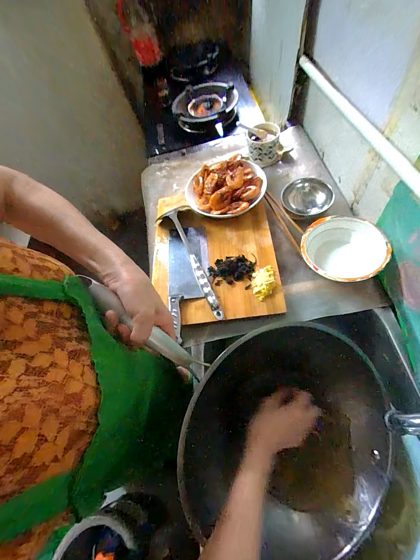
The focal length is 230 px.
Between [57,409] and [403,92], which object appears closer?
[57,409]

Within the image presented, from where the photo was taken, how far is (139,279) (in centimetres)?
28.8

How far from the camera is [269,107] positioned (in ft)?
3.222

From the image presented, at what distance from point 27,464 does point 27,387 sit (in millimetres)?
46

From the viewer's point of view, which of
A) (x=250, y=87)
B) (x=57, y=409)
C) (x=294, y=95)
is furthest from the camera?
(x=250, y=87)

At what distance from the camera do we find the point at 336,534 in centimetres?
33.2

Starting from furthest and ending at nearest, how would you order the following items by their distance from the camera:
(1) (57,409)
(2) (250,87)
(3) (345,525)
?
1. (2) (250,87)
2. (3) (345,525)
3. (1) (57,409)

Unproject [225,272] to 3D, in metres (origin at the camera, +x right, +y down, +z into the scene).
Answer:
(0.036, -0.016, 0.495)

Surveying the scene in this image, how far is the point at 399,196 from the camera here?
36.3 cm

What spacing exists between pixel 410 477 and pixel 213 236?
0.564 metres

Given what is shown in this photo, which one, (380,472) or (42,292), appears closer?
(42,292)

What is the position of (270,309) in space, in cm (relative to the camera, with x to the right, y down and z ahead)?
(12.2, 5.8, 43.8)

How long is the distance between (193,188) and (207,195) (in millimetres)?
64

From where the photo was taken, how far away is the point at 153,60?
3.084ft

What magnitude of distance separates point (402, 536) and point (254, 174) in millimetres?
721

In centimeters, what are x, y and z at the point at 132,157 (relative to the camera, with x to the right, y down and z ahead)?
(-24.1, -38.9, 74.5)

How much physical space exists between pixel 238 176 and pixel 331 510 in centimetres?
66.6

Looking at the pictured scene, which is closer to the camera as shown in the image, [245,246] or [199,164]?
[245,246]

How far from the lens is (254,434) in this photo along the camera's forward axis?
1.087 ft

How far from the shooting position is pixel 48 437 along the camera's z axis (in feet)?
0.512

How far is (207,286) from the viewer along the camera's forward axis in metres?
0.468

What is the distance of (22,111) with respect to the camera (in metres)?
0.649

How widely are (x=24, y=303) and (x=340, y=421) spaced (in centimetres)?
49.8
